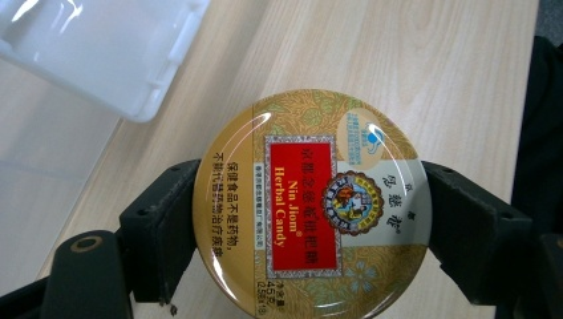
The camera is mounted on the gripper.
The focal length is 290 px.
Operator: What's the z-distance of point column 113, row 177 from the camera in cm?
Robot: Roughly 14.3 centimeters from the viewpoint.
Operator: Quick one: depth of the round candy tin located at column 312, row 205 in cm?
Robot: Estimated at 7.9 centimeters.
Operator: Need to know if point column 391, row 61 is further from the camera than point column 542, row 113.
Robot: no
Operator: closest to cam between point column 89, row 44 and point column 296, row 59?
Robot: Point column 89, row 44 is nearer.
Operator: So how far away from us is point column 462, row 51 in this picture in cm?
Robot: Roughly 17.4 centimeters.
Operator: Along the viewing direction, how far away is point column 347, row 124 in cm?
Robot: It's about 8.3 centimeters away.
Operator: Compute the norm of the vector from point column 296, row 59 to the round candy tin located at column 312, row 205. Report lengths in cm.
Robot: Around 11.0 centimeters, point to point.
